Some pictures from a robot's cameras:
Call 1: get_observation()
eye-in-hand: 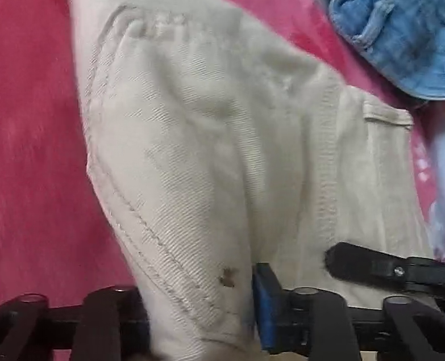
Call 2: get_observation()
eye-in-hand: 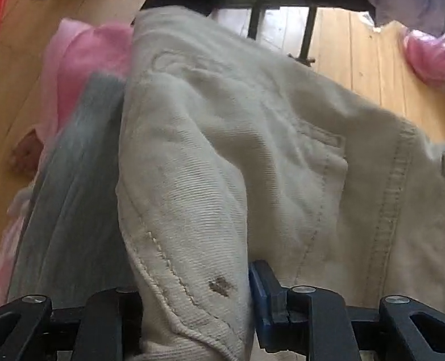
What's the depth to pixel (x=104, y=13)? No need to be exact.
approx. 849 millimeters

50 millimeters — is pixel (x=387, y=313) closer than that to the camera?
no

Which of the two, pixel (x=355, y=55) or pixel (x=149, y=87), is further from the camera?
pixel (x=355, y=55)

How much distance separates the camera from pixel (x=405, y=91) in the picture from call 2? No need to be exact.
approx. 1394 millimeters

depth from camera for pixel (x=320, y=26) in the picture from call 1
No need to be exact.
approx. 360 millimeters

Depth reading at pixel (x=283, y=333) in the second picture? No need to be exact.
approx. 96 millimeters

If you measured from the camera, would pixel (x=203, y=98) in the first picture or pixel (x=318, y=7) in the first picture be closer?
pixel (x=203, y=98) in the first picture

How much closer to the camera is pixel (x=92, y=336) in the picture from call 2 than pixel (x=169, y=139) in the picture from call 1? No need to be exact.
42 millimeters

